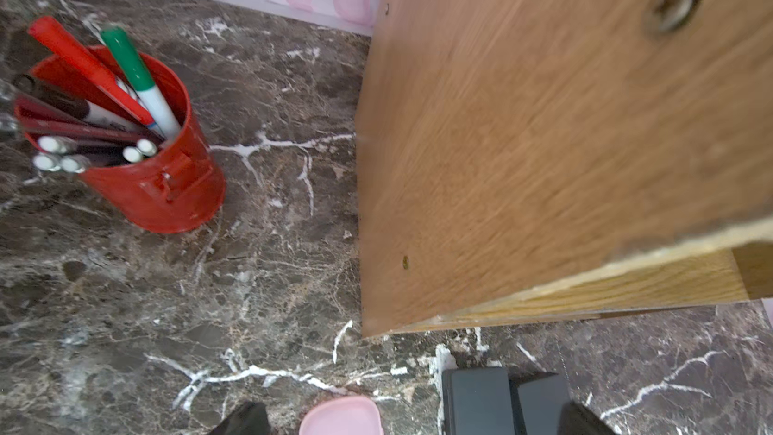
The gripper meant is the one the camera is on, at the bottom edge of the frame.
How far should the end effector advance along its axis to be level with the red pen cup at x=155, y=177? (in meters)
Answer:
0.155
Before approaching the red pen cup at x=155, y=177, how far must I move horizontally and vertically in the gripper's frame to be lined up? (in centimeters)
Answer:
left: 18.2, up: 2.7
